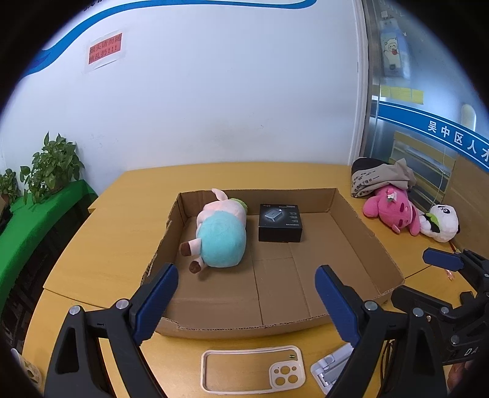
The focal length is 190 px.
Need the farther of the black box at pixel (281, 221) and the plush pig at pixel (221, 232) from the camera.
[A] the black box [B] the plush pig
[A] the black box
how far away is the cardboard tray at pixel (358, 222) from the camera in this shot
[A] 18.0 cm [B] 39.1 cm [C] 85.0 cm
[B] 39.1 cm
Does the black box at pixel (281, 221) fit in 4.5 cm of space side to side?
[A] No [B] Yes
[A] No
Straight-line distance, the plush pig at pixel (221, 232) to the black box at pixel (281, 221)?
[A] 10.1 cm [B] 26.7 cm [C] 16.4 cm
[C] 16.4 cm
